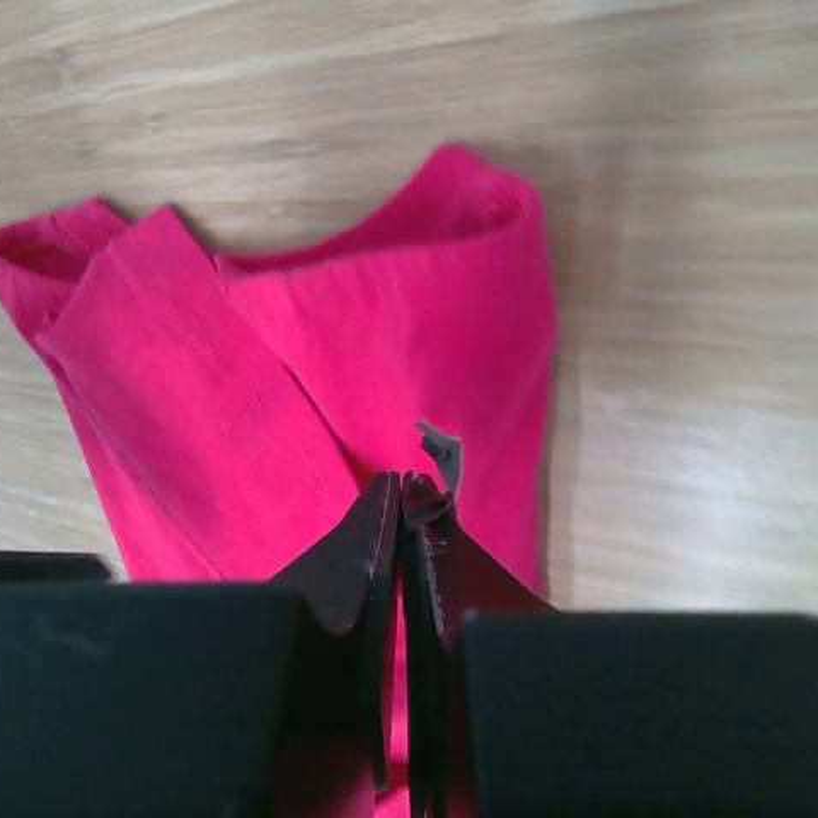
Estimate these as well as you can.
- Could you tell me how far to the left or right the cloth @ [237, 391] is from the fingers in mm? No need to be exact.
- Estimate: 57 mm left.
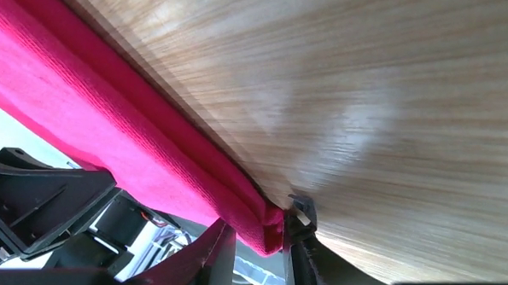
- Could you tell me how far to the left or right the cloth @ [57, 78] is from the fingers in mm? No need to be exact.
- Estimate: 56 mm left.
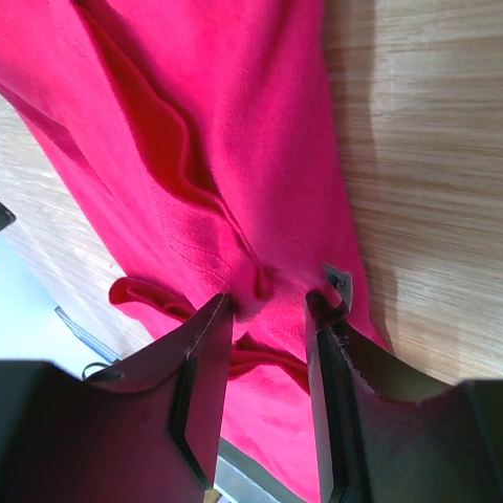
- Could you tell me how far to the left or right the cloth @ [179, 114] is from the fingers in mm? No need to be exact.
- Estimate: 26 mm left.
